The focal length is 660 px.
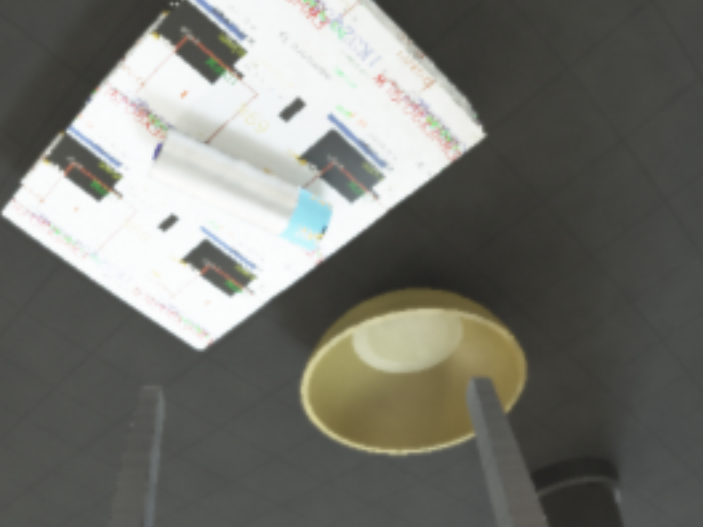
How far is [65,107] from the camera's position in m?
0.26

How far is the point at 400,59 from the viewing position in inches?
8.98

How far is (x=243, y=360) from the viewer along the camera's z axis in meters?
0.36

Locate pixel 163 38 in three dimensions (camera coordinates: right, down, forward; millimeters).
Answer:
(-66, -80, 217)

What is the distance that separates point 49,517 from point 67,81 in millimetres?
403

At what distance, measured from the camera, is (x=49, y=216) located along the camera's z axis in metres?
0.26

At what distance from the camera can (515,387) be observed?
1.075ft

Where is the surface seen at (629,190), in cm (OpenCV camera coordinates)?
(13.6, -3.4, 30.1)

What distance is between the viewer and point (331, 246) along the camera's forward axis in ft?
0.92

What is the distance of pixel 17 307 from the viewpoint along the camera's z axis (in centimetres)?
33.3

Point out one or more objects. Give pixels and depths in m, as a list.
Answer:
- battery (240, 190): 0.237 m
- book (256, 102): 0.236 m
- bowl (408, 371): 0.368 m

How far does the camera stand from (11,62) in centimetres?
24.3
